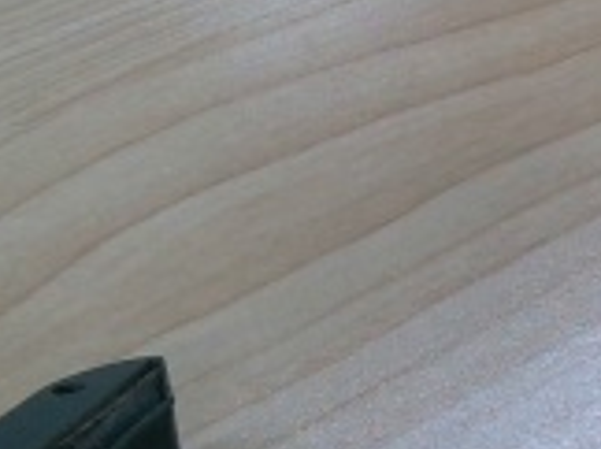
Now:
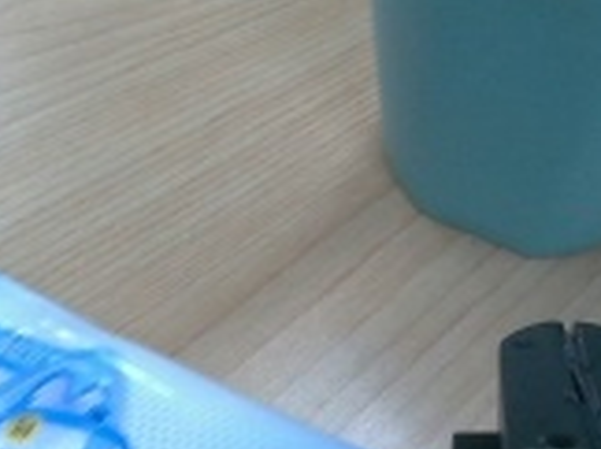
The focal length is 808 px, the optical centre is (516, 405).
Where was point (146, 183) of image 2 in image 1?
out of view
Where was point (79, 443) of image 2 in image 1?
out of view
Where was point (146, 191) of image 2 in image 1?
out of view
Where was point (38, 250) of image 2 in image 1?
out of view
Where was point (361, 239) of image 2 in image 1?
out of view
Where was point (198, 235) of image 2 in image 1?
out of view
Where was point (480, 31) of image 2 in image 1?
out of view
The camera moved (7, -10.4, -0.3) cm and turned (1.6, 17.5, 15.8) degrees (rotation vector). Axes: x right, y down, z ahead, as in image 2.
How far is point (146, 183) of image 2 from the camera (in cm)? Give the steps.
In image 1: out of view, so can't triangulate
Estimated depth: about 18.8 cm
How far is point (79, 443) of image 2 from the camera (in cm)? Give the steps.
In image 1: out of view, so can't triangulate
Estimated depth: about 13.2 cm
